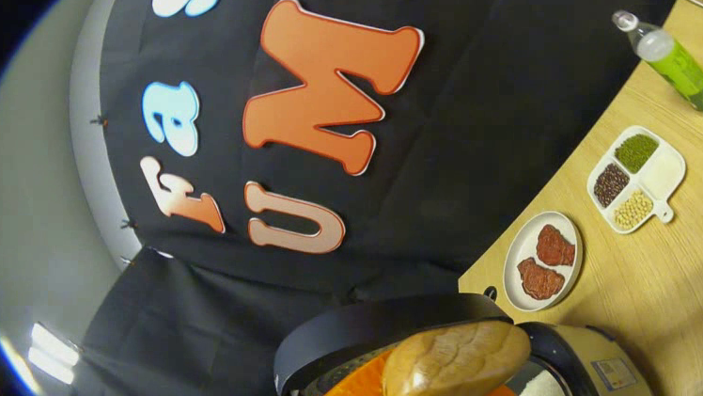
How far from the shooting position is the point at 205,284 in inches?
39.75

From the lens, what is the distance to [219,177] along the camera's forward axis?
2.689 feet

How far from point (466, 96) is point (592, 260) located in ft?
1.38

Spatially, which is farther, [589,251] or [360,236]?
[360,236]

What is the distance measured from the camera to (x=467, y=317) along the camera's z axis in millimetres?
196

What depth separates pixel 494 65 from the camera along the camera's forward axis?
468 mm

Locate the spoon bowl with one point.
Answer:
[456, 368]

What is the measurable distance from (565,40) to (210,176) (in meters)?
0.95

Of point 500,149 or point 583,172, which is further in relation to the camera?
point 500,149

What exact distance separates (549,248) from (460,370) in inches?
21.28

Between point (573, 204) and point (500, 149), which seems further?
point (500, 149)

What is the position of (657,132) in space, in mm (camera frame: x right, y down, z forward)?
(472, -135, 278)

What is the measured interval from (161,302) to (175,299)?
0.08 metres

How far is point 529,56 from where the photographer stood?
0.43m

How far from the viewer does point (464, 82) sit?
0.51 m

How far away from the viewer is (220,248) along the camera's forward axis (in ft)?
3.46

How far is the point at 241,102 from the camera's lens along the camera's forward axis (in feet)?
2.12

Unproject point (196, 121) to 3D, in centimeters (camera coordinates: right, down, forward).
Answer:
(-42.3, -23.0, 70.9)
